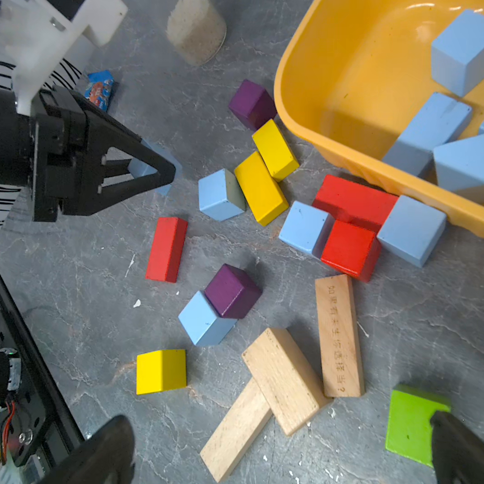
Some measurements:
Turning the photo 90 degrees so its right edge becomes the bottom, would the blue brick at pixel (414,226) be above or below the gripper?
below
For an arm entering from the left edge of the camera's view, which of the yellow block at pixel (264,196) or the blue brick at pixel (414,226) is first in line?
the yellow block
